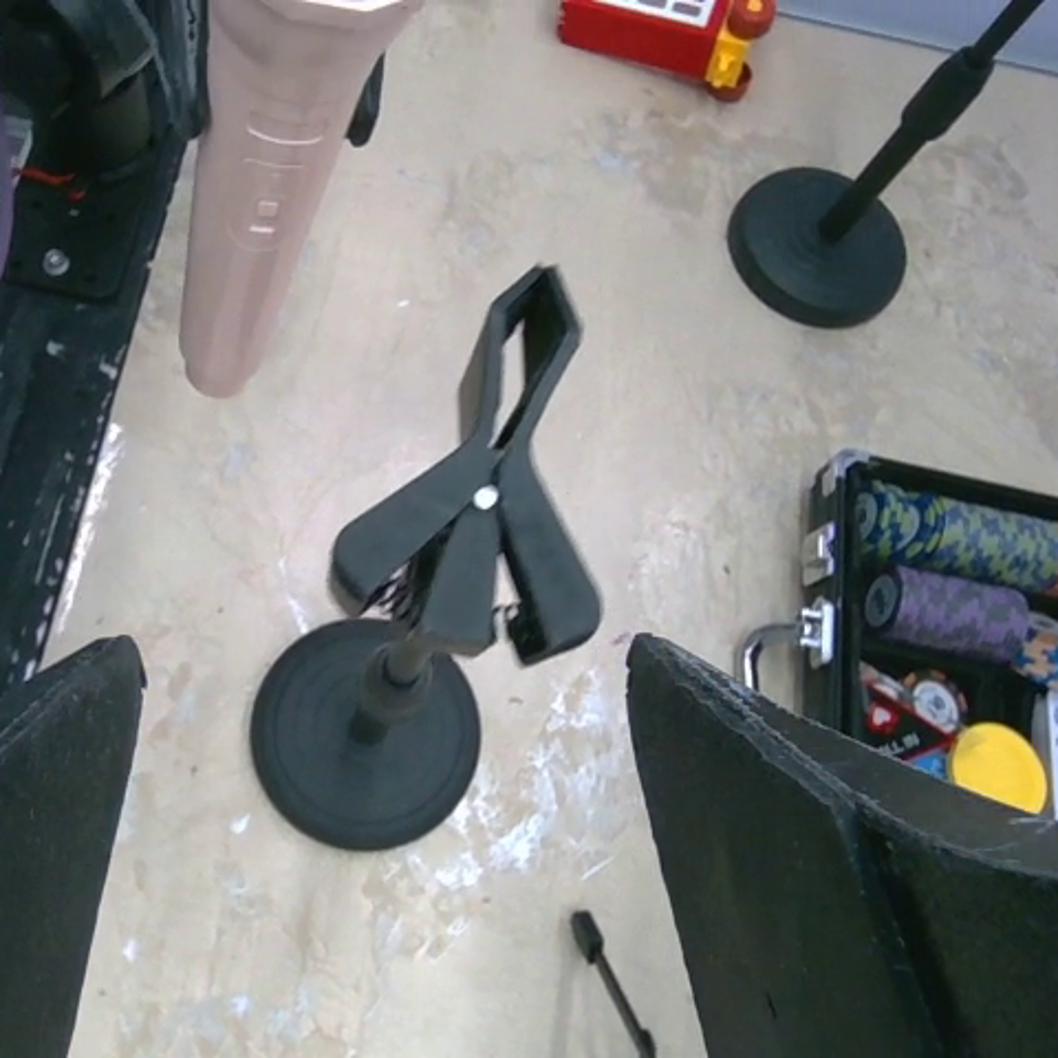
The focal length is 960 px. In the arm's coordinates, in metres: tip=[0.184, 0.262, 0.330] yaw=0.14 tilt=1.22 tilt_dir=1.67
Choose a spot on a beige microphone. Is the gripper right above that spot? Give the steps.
Beige microphone: at (298, 49)
Spot straight below the gripper: (305, 872)
Error right in the image ≈ -0.017 m
Error up in the image ≈ 0.122 m
Image right, in the arm's axes = (cos(yaw), sin(yaw)) = (cos(0.14), sin(0.14)) = (0.990, 0.140)
Image up, in the arm's axes = (-sin(yaw), cos(yaw)) = (-0.140, 0.990)
Move = error right × image right + error up × image up = -0.017 × (0.990, 0.140) + 0.122 × (-0.140, 0.990) = (-0.034, 0.118) m
Goal = tip + move = (0.184, 0.262) + (-0.034, 0.118) = (0.150, 0.380) m
Length of the move = √((-0.034)² + 0.118²) = 0.123 m
Lined up (within 0.02 m)? 0.123 ≥ 0.02, so no
